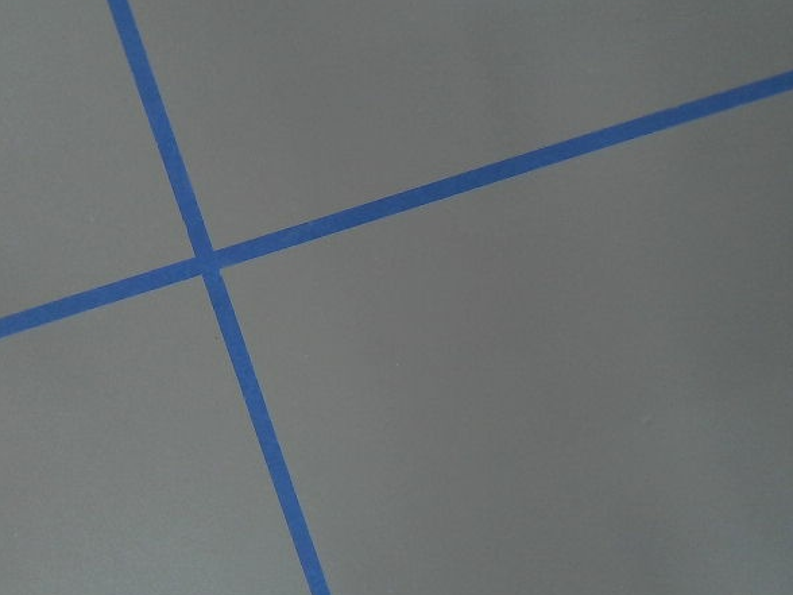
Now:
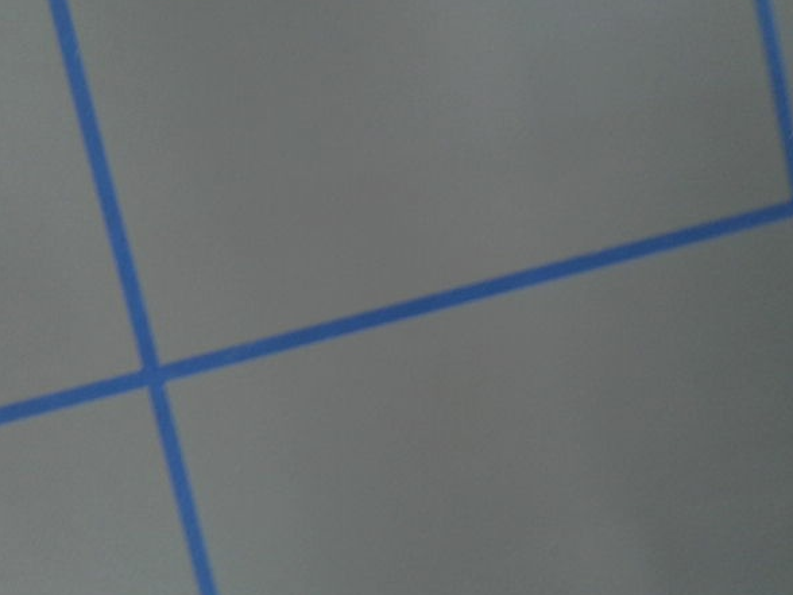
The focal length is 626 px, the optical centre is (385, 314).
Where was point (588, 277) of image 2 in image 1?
[665, 132]
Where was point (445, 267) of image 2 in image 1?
[512, 129]
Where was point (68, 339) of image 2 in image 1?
[114, 228]
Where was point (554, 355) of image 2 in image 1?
[632, 219]
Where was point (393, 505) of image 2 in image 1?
[468, 387]
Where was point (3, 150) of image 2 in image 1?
[29, 25]
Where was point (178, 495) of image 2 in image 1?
[243, 389]
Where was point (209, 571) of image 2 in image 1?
[280, 466]
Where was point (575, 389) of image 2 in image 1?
[654, 254]
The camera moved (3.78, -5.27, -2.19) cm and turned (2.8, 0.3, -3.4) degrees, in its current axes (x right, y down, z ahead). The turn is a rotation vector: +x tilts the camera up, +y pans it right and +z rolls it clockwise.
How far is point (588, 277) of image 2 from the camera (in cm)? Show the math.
In image 1: (665, 132)
Lens distortion: small
Without the rotation = (665, 132) rotated by (-2.8, -0.3, 3.4) degrees = (667, 182)
Disparity in y = 182 - 277 = -95 px
Pixels from centre = 182 - 314 = -132 px
Depth = (focal length * move down - pixels from centre * move ahead) / disparity = (626 * (-5.27) - (-132) * (-2.19)) / (-95) = (-3299.02 - 289.08) / (-95) = -3588.1 / (-95) = 37.8 cm
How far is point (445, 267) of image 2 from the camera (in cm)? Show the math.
In image 1: (512, 129)
Lens distortion: small
Without the rotation = (512, 129) rotated by (-2.8, -0.3, 3.4) degrees = (517, 170)
Disparity in y = 170 - 267 = -97 px
Pixels from centre = 170 - 314 = -144 px
Depth = (focal length * move down - pixels from centre * move ahead) / disparity = (626 * (-5.27) - (-144) * (-2.19)) / (-97) = (-3299.02 - 315.36) / (-97) = -3614.38 / (-97) = 37.3 cm
